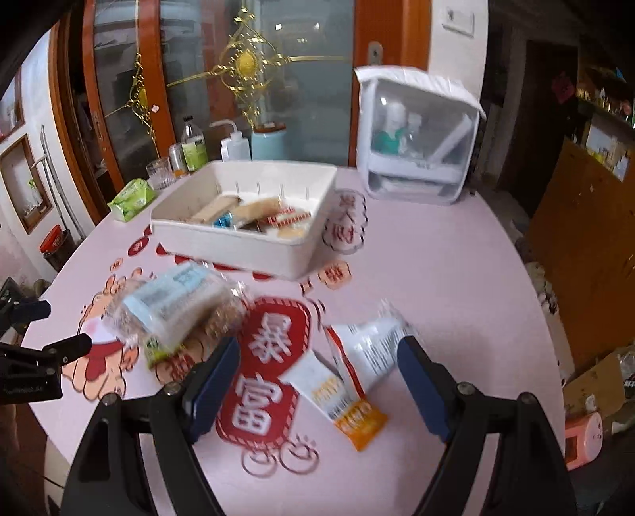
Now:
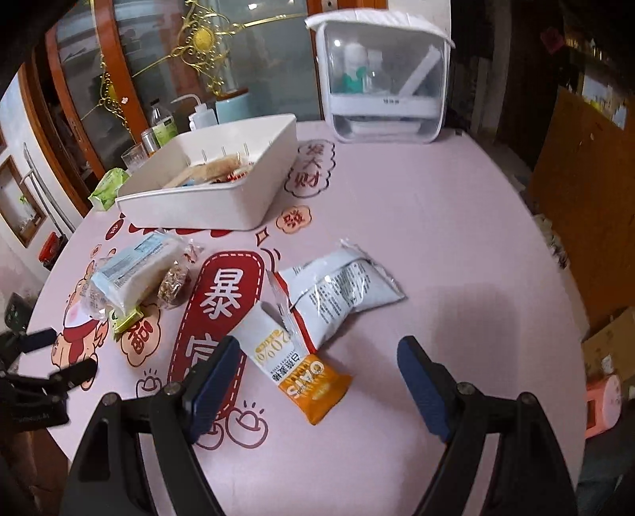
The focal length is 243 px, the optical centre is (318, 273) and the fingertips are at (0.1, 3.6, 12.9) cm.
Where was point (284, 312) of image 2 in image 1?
[339, 364]
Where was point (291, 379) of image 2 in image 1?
[344, 417]
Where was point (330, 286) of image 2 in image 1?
[381, 345]
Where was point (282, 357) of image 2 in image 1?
[337, 400]
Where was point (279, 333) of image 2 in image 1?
[333, 380]
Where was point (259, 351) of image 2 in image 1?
[316, 394]
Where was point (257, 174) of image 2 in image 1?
[311, 233]
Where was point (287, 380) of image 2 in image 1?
[341, 418]
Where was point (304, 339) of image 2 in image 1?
[355, 386]
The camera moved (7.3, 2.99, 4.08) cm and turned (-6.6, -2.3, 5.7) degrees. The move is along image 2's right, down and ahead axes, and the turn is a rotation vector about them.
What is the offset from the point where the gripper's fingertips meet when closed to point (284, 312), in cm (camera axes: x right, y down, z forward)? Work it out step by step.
Match in image 1: (339, 364)
Lens distortion: small
Without the rotation = (339, 364) rotated by (6.6, 2.3, -5.7) degrees = (355, 331)
Parallax in x = 355 - 284 = 71 px
Pixels from centre = 355 - 318 = 37 px
Depth = (focal length * move right - pixels from centre * move ahead) / parallax = (243 * 7.3 - 37 * 4.08) / 71 = (1773.9 - 150.96) / 71 = 1622.94 / 71 = 22.9 cm
Right of the camera = (x - centre x) * depth / focal length = (284 - 318) * 22.9 / 243 = -3.2 cm
Down from the camera = (y - centre y) * depth / focal length = (312 - 273) * 22.9 / 243 = 3.7 cm
Offset = (right, down, depth) - fingertips = (-3.2, 3.7, 22.9) - (0.1, 3.6, 12.9) = (-3.3, 0.1, 10.0) cm
Between the fingers? no
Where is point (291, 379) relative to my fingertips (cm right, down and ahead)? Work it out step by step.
Match in image 1: (344, 417)
Lens distortion: too large to triangulate
Estimated depth ≈ 19.2 cm
Right of the camera ≈ -2.3 cm
Down from the camera ≈ 9.0 cm
Offset = (right, down, depth) - fingertips = (-2.3, 9.0, 19.2) - (0.1, 3.6, 12.9) = (-2.4, 5.4, 6.3) cm
Between the fingers? no
